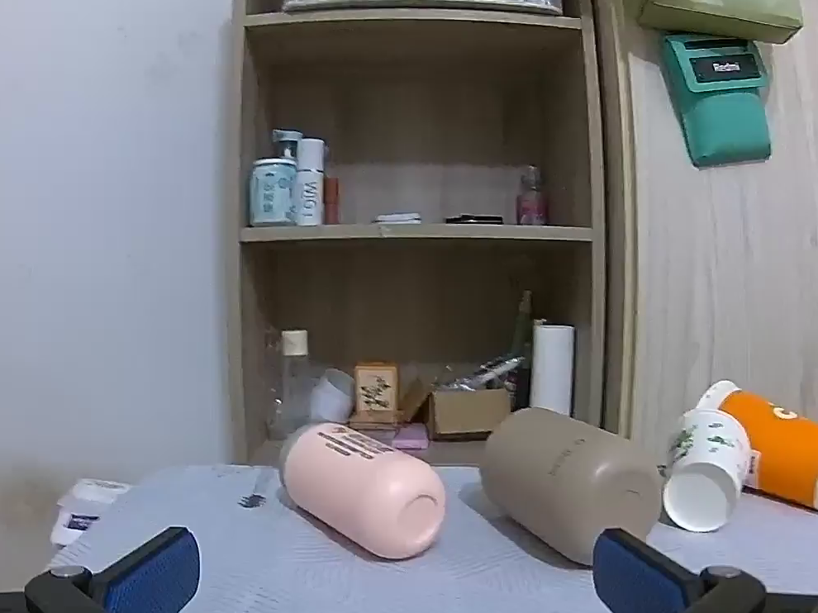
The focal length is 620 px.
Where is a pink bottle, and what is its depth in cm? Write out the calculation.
Pixel: (379, 496)
Opposite edges: (339, 532), (383, 445)
Apparent span = sqrt((383 - 339)^2 + (532 - 445)^2) = 97 px
True span ≈ 5.7 cm
Depth = focal length * true span / apparent span = 620 * 5.7 / 97 = 36.4 cm
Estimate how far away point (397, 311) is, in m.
1.064
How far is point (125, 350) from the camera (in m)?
1.158
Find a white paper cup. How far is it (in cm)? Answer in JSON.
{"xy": [710, 451], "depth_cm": 37.5}
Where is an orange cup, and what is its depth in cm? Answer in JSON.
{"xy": [801, 463], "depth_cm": 39.1}
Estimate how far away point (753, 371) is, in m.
0.734
